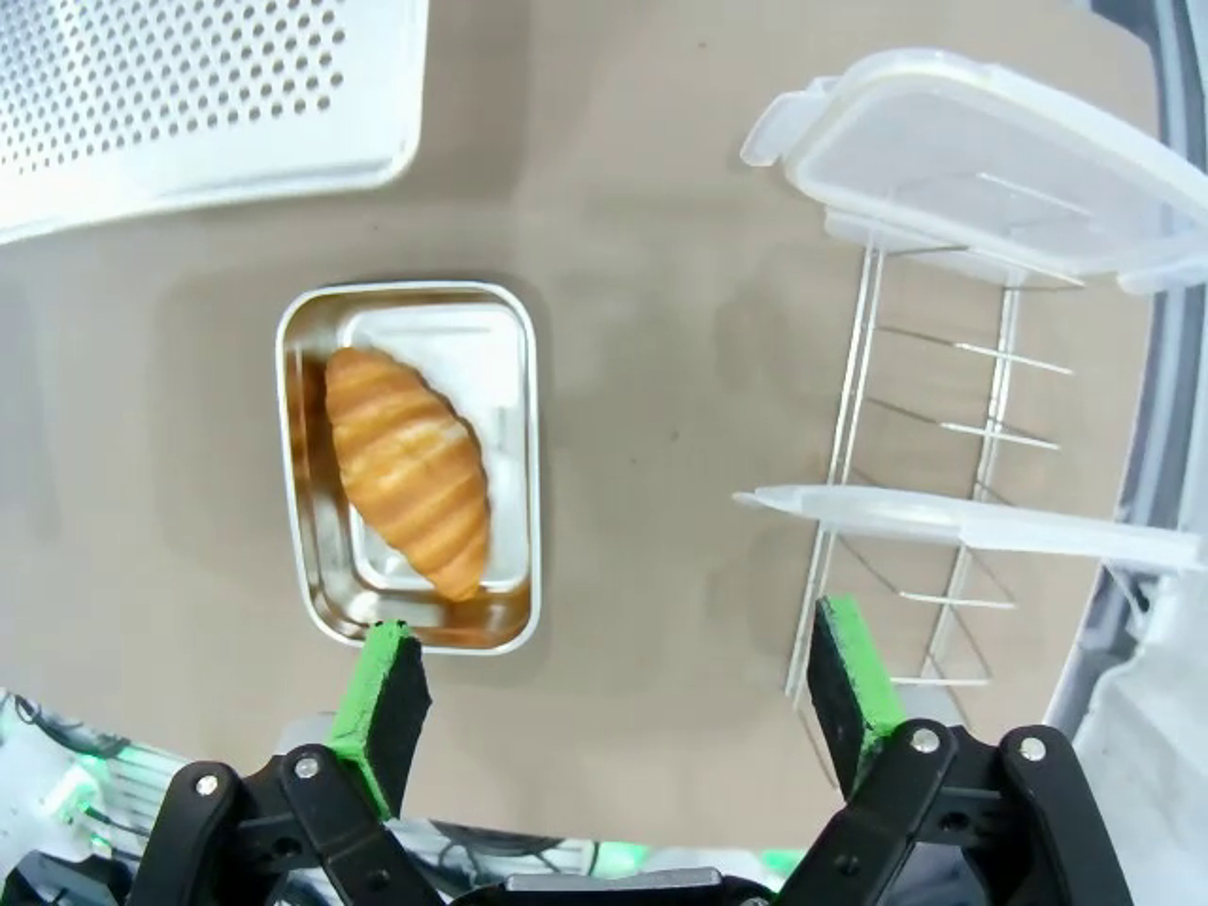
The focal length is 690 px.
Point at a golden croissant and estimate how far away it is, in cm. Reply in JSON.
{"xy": [408, 457], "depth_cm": 32.7}
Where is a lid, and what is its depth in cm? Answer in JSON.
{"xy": [937, 150], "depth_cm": 22.3}
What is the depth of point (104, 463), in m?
0.38
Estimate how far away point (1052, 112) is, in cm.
16.4
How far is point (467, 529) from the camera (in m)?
0.35
